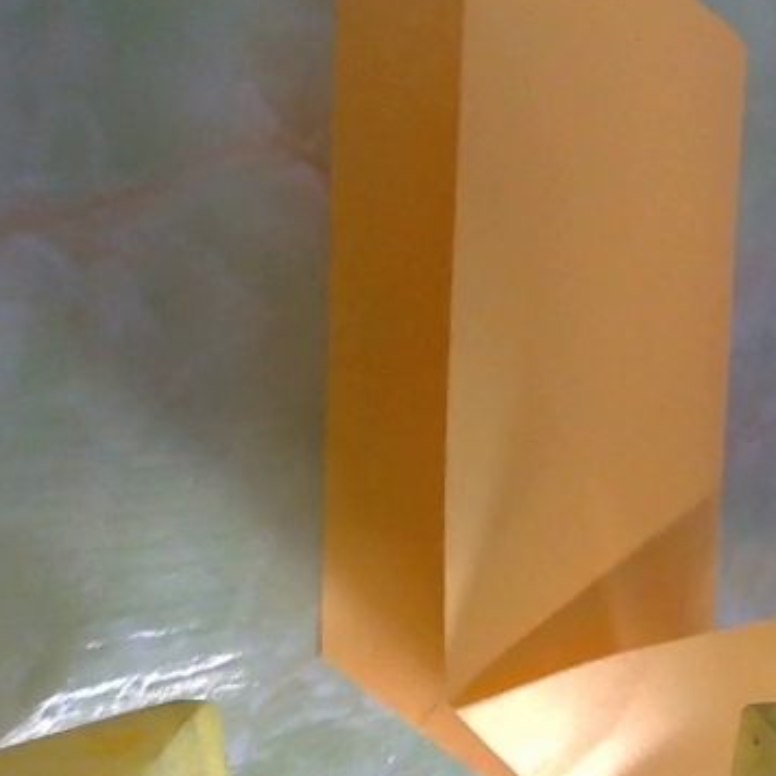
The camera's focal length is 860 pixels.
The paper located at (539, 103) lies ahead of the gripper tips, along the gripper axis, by 7.3cm.
